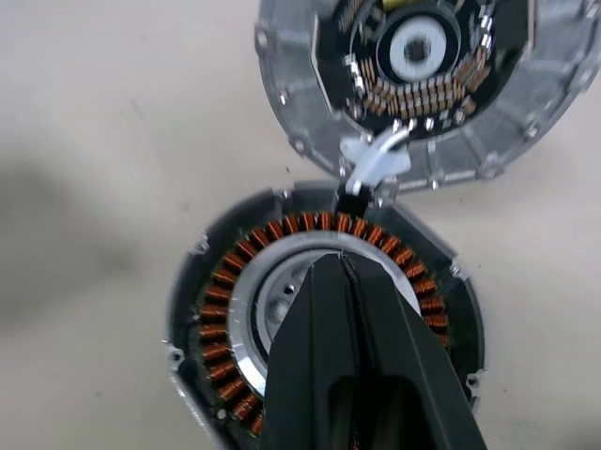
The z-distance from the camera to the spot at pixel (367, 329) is 0.066 meters.
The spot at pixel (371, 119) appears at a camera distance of 0.123 meters.
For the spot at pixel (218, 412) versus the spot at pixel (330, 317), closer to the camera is the spot at pixel (330, 317).
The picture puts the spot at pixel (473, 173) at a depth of 0.125 meters.
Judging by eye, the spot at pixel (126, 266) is 0.146 meters from the camera.
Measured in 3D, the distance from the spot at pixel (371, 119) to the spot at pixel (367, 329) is 0.079 meters.
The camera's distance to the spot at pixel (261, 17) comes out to 0.107 meters.
